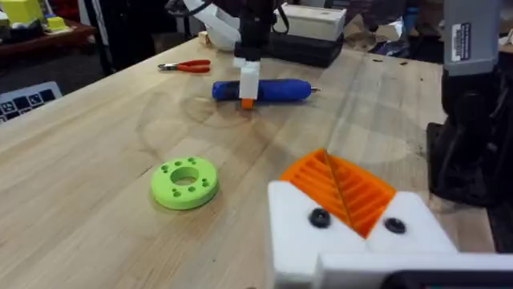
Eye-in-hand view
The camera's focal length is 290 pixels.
Q: Width across the green disc at pixel (x=184, y=179), please.
A: Around 85 millimeters
Q: Work out how far the blue screwdriver at pixel (x=280, y=91) is from the camera's viewpoint.
A: Around 591 millimeters
Q: What distance separates the green disc at pixel (x=184, y=179) from the camera?
A: Around 411 millimeters
